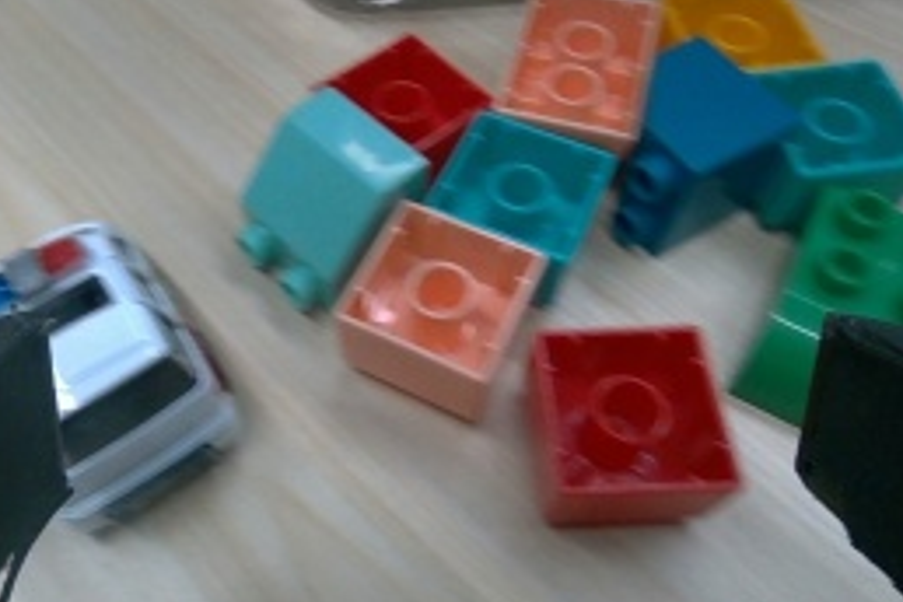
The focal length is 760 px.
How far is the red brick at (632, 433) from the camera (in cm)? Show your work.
Actual size ~ 3.5 cm
Endpoints: (628, 330), (637, 522)
Size in pixels = sqrt((637 - 628)**2 + (522 - 330)**2) = 192 px
Distance from the camera = focal length * actual size / size in pixels = 760 * 3.5 / 192 = 13.9 cm
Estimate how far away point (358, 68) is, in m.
0.184
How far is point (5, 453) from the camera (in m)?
0.074
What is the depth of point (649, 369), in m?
0.147
